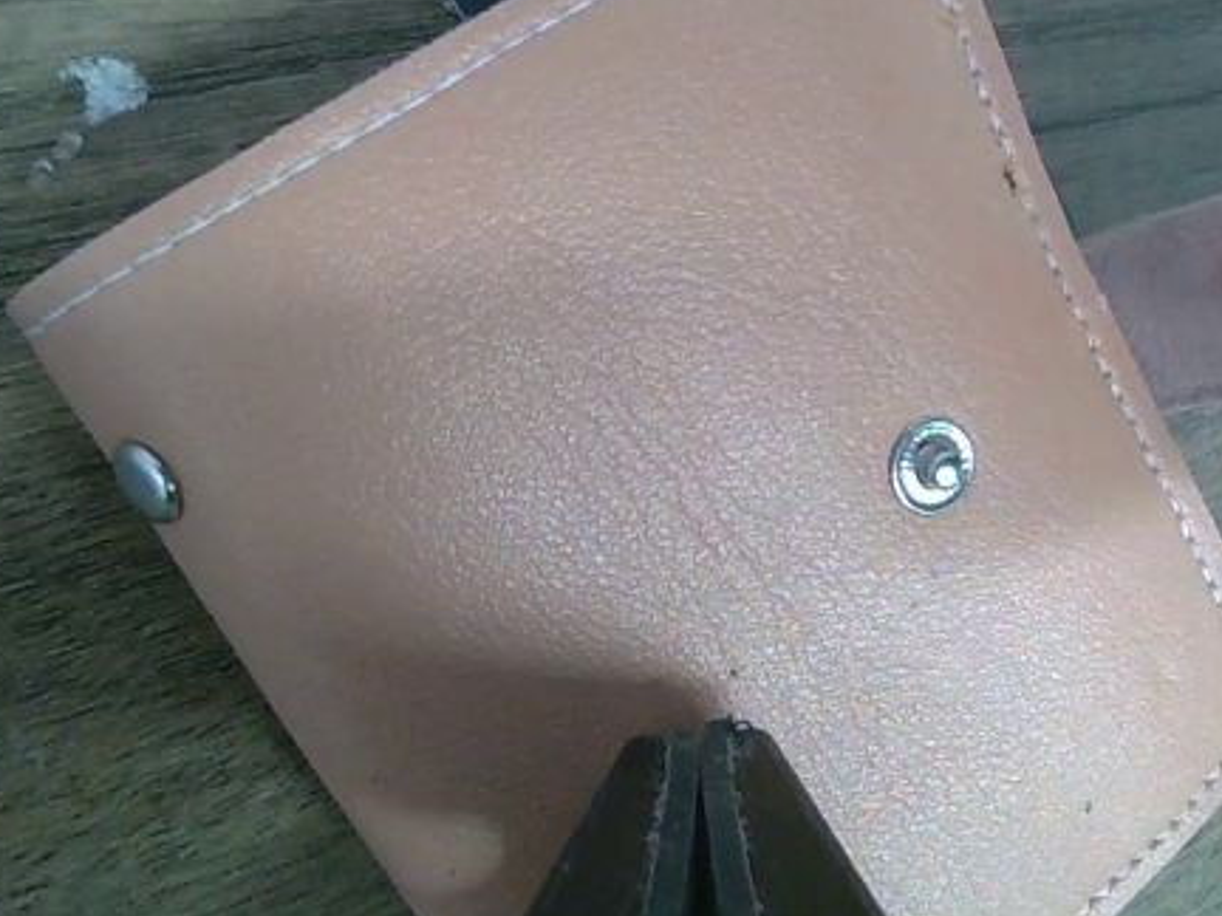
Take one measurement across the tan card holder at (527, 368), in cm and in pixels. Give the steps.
Actual span ≈ 8.0 cm
Edges: (318, 764), (1105, 307)
Span in the image = sqrt((1105 - 318)^2 + (764 - 307)^2) = 910 px
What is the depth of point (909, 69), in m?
0.10
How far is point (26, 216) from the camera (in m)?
0.09
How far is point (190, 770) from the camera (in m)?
0.09
